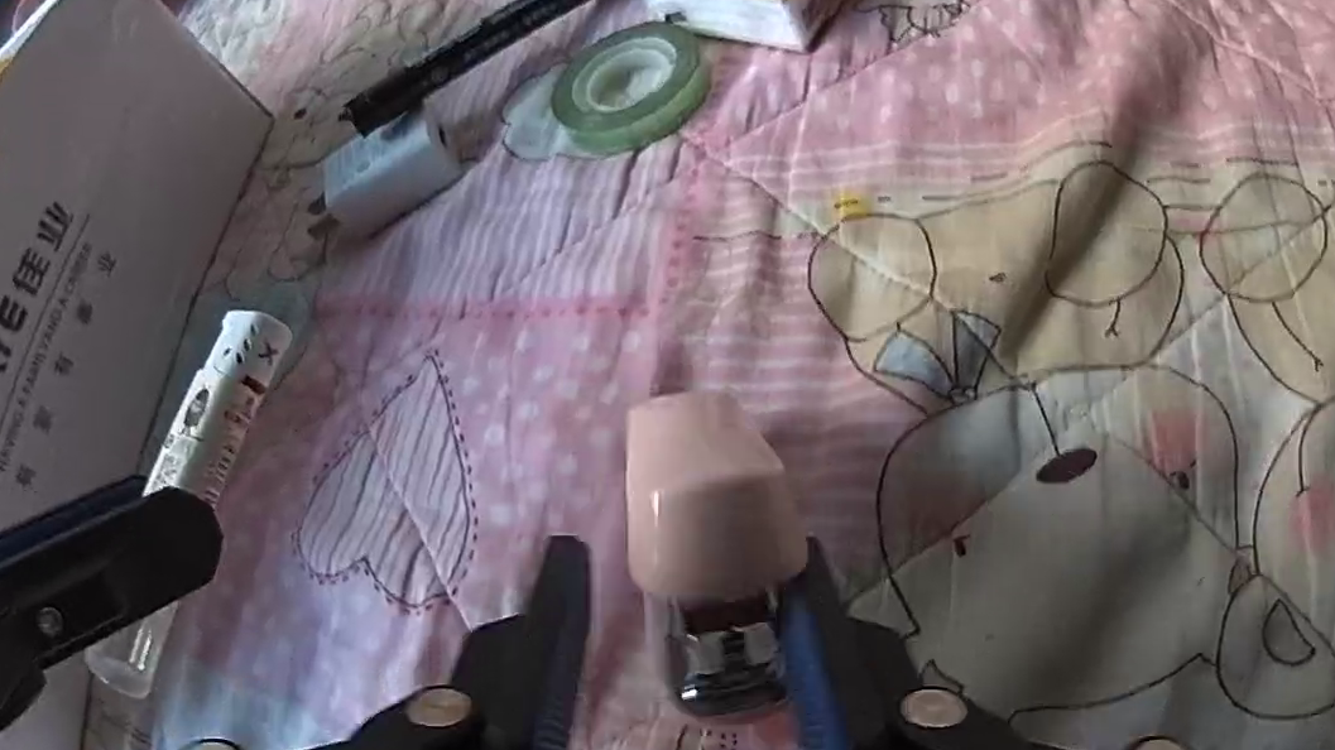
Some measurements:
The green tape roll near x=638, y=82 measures 5 cm across.
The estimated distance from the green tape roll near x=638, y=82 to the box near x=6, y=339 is 23 cm.
